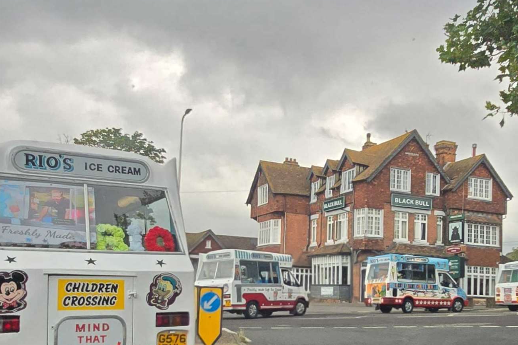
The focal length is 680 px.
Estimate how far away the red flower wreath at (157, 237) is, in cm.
731.6
